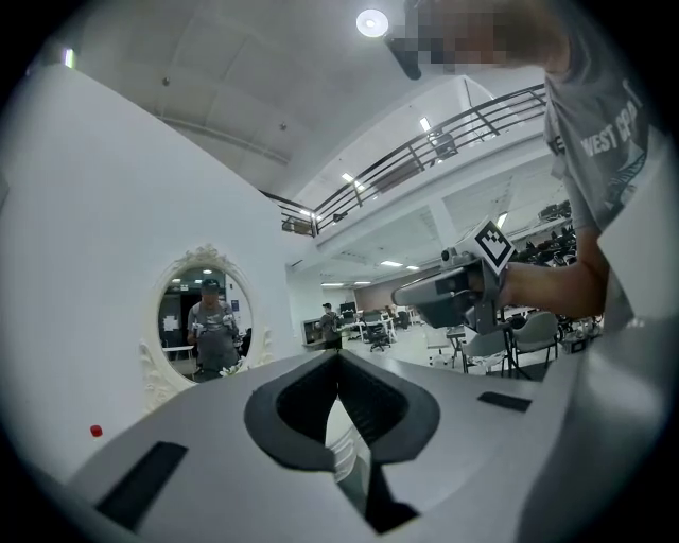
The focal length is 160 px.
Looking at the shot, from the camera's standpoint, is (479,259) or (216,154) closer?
(479,259)

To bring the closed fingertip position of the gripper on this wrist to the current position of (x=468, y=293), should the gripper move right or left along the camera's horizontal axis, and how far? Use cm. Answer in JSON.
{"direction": "right", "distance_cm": 18.6}

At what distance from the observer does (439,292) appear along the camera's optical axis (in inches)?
7.78

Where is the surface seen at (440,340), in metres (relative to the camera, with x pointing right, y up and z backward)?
(1.895, -1.271, -2.535)

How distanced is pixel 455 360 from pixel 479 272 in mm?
3408

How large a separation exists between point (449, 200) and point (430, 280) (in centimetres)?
253.5

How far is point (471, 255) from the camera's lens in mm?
198

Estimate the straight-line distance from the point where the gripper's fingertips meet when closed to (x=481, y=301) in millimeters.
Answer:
218

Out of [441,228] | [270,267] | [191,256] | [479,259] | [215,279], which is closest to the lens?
[479,259]

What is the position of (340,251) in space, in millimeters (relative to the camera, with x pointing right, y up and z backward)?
(36, 429, -3304)

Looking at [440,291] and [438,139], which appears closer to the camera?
[440,291]

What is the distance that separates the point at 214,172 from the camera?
2.455ft

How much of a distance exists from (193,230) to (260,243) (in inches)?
14.56

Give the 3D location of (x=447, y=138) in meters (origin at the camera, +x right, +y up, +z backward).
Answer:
(1.856, 2.292, -1.931)

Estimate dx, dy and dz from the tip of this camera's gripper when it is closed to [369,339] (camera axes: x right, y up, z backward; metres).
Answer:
(1.013, -2.145, -4.813)

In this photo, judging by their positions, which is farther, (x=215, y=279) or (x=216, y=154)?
(x=216, y=154)

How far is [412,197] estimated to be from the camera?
83.33 inches

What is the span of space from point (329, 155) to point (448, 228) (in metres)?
3.16

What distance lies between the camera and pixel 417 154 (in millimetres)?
2210

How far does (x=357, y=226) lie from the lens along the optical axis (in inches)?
109.45

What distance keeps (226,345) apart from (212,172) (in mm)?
996

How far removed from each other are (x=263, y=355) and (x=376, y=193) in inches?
112.28

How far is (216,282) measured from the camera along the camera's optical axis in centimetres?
67.0

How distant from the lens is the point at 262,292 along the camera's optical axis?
2.674 feet

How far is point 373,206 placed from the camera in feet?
8.21

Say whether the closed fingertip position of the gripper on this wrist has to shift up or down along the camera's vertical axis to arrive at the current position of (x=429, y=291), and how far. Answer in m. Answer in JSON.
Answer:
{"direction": "up", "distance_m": 0.028}

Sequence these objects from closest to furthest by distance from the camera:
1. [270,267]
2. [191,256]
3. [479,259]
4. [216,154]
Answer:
[479,259] → [191,256] → [270,267] → [216,154]
